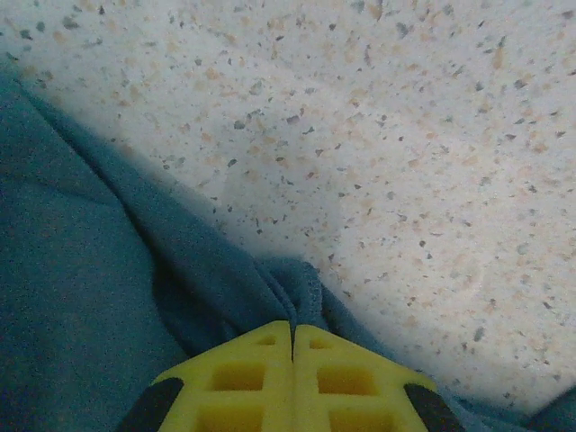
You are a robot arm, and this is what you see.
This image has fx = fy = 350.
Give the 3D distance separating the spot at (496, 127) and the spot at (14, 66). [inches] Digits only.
5.7

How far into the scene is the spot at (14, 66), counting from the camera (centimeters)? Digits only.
9.7

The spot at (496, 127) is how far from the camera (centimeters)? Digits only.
11.1

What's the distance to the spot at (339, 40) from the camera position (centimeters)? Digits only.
10.2

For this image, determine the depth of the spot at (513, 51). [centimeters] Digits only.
10.6

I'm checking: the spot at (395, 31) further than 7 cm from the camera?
yes

